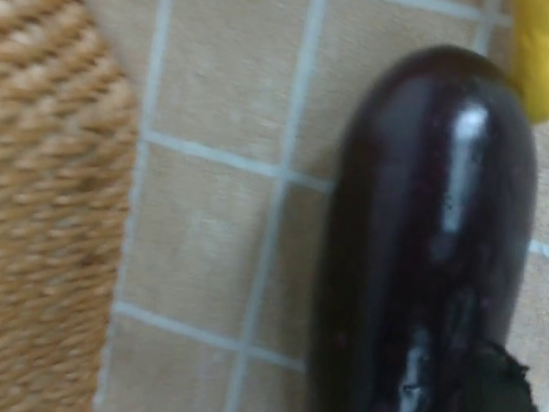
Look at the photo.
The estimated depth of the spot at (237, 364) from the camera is 20.8cm.
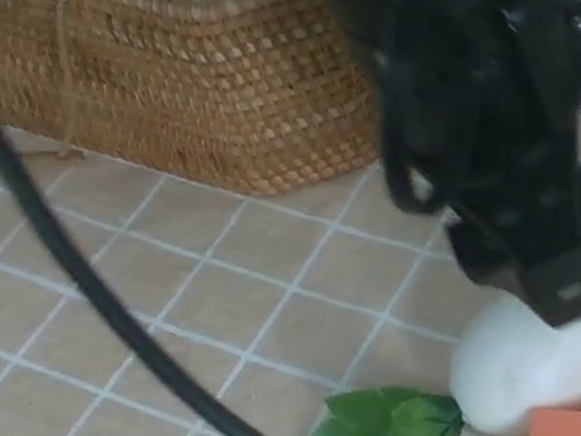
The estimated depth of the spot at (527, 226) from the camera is 35.9cm.
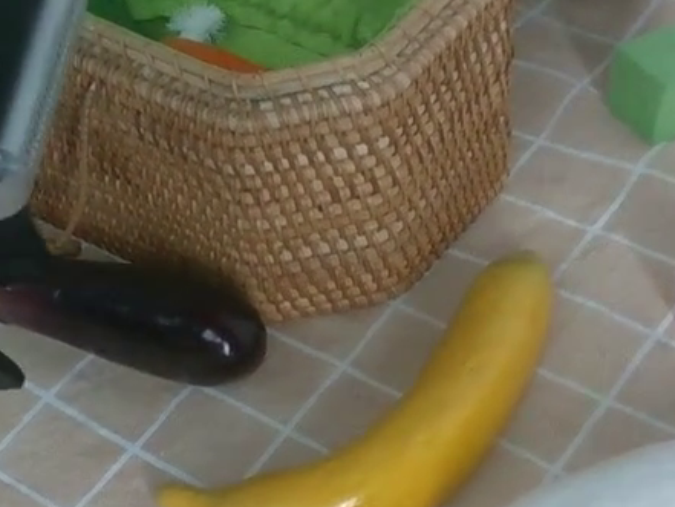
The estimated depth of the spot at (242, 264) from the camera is 56.9cm.
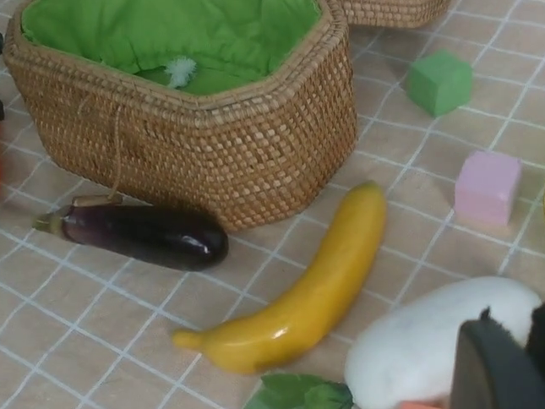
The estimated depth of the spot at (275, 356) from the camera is 48.5cm.
